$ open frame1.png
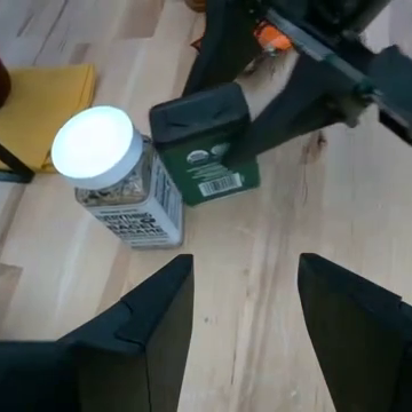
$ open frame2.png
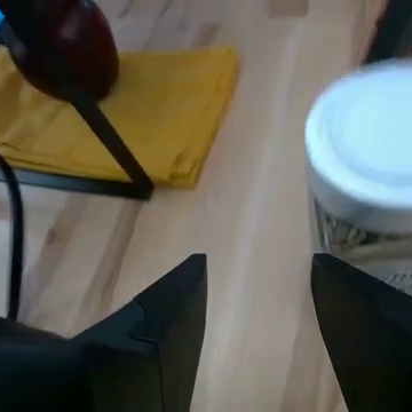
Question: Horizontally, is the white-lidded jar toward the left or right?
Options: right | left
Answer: right

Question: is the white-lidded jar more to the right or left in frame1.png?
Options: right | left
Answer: left

